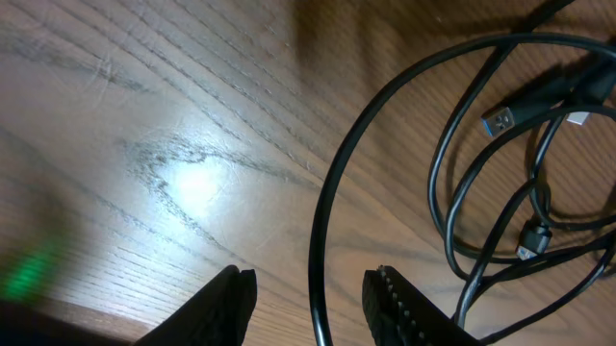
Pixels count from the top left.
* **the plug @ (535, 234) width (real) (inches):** 0.7
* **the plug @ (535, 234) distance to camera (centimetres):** 20.5
